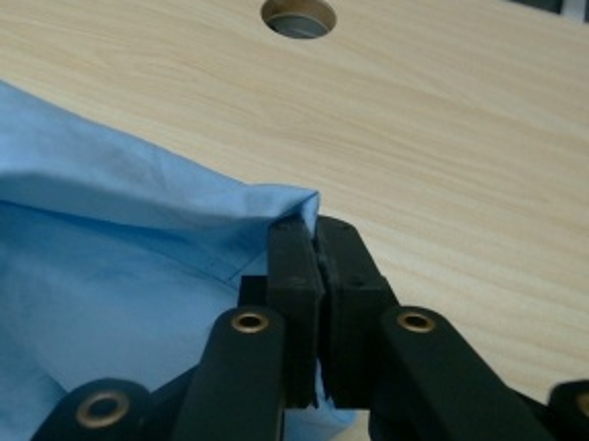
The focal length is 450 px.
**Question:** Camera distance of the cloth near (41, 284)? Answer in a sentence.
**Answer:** The range from the camera to the cloth near (41, 284) is 171 millimetres.

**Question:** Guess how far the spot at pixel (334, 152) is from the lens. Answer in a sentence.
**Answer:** The camera sees the spot at pixel (334, 152) at a depth of 237 millimetres.

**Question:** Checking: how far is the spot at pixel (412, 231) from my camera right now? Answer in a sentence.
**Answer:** Looking through the camera, the spot at pixel (412, 231) is about 218 millimetres away.

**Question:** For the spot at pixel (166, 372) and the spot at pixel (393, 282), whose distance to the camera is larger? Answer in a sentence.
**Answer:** Comparing how far the spot at pixel (166, 372) and the spot at pixel (393, 282) are from the camera, the farther is the spot at pixel (393, 282).

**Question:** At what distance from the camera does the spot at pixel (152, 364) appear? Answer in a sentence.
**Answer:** The depth of the spot at pixel (152, 364) is 165 millimetres.

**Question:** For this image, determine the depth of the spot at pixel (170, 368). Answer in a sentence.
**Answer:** The z-distance from the camera to the spot at pixel (170, 368) is 164 millimetres.

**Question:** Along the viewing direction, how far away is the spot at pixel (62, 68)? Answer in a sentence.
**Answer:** The photo places the spot at pixel (62, 68) at a depth of 245 millimetres.

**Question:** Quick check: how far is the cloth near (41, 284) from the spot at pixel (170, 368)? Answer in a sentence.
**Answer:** The cloth near (41, 284) and the spot at pixel (170, 368) sit about 62 millimetres from each other.

